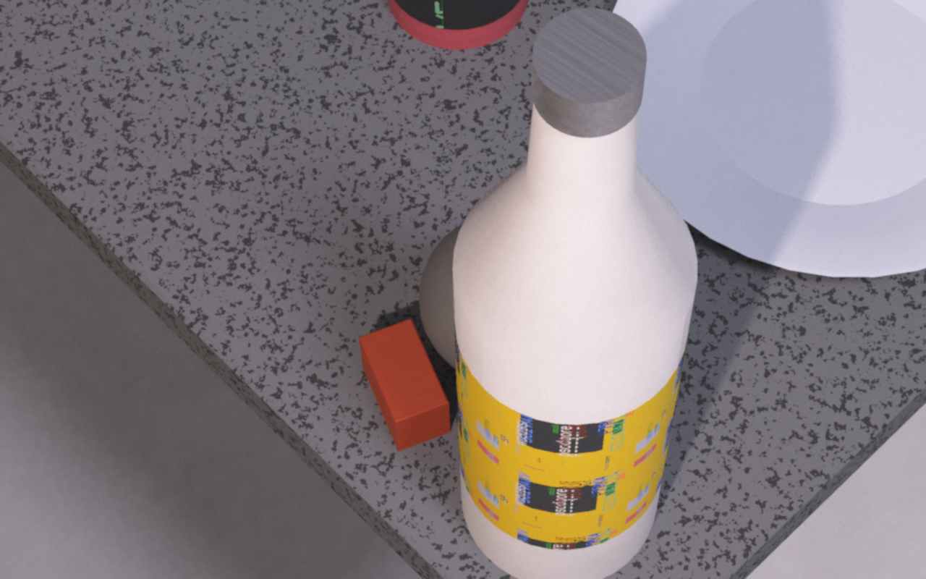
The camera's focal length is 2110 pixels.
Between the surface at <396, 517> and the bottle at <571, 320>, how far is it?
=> 21.5 cm
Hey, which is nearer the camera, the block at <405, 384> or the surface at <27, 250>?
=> the block at <405, 384>
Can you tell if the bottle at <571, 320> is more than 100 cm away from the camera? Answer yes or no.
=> no
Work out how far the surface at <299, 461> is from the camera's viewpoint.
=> 156.5 cm
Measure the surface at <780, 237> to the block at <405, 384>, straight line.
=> 16.7 cm
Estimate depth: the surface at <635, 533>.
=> 78.4 cm
